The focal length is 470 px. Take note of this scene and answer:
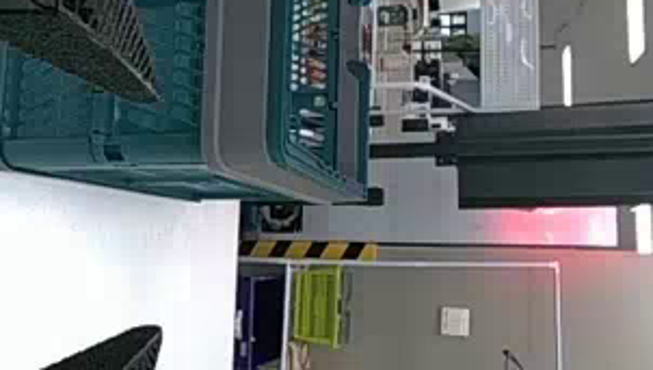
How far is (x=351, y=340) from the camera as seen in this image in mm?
2242

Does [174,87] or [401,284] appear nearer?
[174,87]

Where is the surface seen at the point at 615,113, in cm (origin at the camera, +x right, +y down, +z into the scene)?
(92.1, -22.8, 146.9)

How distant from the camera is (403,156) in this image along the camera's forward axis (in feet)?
5.099

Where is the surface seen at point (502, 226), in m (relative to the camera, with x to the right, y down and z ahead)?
(0.831, 0.194, 2.170)

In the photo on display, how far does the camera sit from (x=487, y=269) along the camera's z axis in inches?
83.54

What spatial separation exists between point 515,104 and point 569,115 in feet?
0.629

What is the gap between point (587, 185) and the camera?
4.797ft

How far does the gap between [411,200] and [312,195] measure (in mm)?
1843

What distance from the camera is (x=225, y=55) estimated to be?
1.048ft

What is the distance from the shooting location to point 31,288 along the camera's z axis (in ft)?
1.330

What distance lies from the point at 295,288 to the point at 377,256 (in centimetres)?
48.2

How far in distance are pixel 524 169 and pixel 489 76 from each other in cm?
38.9

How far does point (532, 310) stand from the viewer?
6.684ft

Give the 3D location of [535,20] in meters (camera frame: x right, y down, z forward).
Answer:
(0.746, -0.586, 1.676)

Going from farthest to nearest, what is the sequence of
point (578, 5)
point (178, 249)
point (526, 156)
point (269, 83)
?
point (578, 5) → point (526, 156) → point (178, 249) → point (269, 83)

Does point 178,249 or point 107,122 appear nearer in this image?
point 107,122

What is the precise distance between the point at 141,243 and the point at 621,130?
1.412 metres

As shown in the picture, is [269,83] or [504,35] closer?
[269,83]

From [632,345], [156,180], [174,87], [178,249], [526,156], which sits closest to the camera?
[174,87]

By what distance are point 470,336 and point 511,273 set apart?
0.344 meters

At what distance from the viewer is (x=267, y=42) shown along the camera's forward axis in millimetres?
315

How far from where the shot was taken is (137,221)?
1.787 feet
